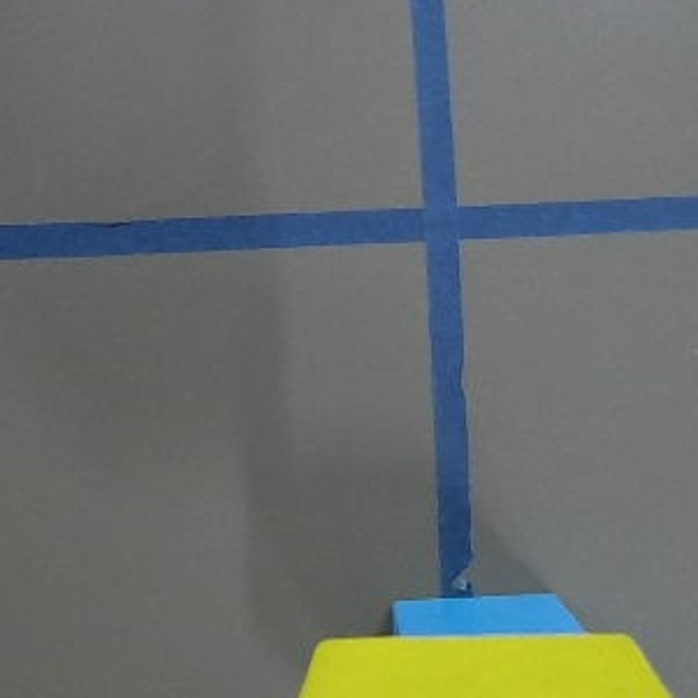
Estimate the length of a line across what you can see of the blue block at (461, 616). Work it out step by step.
Actual size ≈ 4.9 cm
Endpoints: (395, 618), (571, 613)
Size in the image = √((571 − 395)² + (618 − 613)²) = 176 px
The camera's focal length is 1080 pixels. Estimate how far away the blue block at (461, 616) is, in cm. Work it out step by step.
Distance = focal length × actual size ÷ size in the image = 1080 × 4.9 ÷ 176 = 30.1 cm
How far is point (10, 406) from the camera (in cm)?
30.8
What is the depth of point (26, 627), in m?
0.31
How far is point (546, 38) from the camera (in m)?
0.32
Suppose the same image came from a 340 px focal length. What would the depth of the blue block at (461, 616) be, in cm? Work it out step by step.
Distance = focal length × actual size ÷ size in the image = 340 × 4.9 ÷ 176 = 9.5 cm
